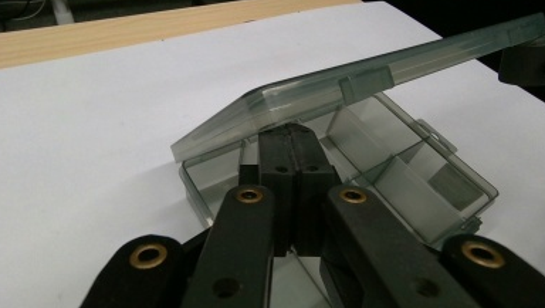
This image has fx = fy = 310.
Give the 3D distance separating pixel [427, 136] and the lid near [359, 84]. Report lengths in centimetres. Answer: 19.4 centimetres
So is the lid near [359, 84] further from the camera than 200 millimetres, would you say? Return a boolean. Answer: false
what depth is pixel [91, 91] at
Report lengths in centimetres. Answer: 27.5 centimetres
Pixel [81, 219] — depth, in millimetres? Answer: 203 millimetres
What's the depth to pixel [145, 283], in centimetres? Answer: 5.3 centimetres
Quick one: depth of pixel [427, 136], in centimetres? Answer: 26.2 centimetres
